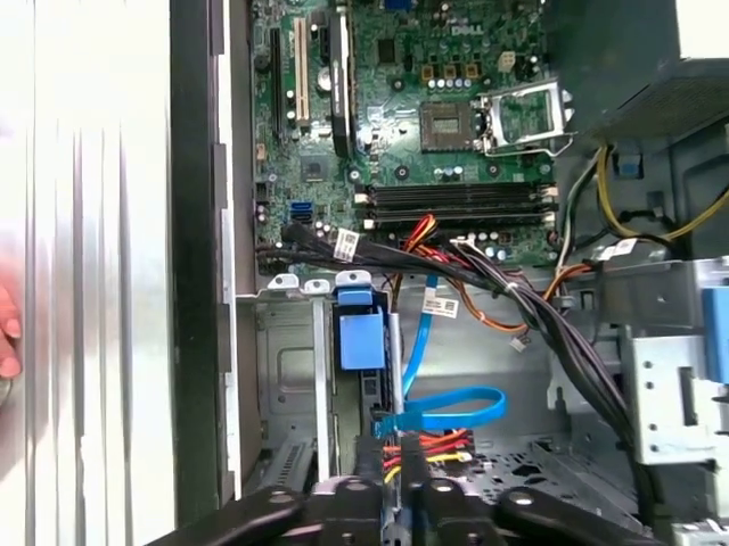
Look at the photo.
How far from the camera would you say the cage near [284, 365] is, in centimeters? 36.8 centimeters.
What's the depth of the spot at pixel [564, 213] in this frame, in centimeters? 37.1 centimeters.
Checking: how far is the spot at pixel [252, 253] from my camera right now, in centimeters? 35.6 centimeters.
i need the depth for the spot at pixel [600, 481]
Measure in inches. 11.5 inches.
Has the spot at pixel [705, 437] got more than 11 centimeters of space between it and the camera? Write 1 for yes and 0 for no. 1
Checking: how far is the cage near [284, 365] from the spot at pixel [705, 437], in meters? 0.275 meters.
